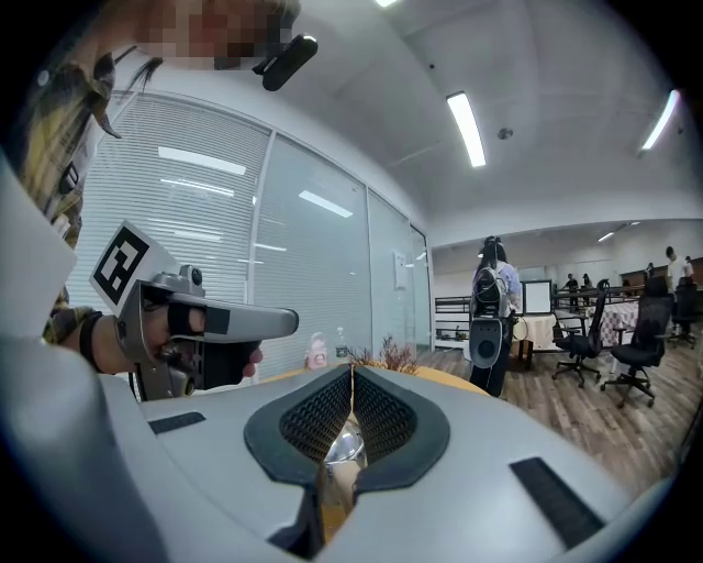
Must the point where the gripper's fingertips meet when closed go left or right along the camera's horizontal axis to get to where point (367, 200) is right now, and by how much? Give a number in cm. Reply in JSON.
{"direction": "right", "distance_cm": 16.8}

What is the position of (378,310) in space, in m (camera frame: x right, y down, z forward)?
(0.267, 0.288, 1.703)

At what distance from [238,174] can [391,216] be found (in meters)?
1.816

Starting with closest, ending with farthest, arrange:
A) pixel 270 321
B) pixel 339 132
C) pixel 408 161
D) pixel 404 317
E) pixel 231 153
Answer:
pixel 270 321 → pixel 231 153 → pixel 339 132 → pixel 404 317 → pixel 408 161

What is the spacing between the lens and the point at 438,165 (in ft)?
8.622

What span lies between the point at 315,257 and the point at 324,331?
0.540 meters

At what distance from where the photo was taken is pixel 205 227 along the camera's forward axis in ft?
2.229

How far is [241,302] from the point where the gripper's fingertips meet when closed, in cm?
91.0

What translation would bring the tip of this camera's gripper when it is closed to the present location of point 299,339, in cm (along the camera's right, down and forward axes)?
(-34.0, 31.2, 91.5)

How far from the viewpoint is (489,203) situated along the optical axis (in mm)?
2560

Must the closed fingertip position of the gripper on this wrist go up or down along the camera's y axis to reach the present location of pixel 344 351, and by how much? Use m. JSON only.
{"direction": "down", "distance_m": 0.331}

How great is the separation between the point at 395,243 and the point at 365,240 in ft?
2.265

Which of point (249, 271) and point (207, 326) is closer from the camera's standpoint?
point (207, 326)

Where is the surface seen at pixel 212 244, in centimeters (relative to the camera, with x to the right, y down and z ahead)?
(-73.4, -20.1, 70.7)

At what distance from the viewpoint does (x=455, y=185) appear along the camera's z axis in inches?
116.62

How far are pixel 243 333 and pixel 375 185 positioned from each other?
2.199 meters

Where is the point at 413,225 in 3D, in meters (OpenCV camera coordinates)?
(1.050, -0.987, 2.695)

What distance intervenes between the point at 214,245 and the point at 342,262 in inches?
36.00

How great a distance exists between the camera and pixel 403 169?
2.663m

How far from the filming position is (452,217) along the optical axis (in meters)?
3.054

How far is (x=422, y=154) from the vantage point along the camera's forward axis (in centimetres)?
241.5

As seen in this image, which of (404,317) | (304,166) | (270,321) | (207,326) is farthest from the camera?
(404,317)

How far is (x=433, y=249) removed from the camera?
3375 millimetres

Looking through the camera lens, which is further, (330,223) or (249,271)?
(330,223)

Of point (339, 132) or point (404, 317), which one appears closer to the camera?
point (339, 132)

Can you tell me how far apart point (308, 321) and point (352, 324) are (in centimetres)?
44.0

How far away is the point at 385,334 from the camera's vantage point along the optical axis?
177.6 cm
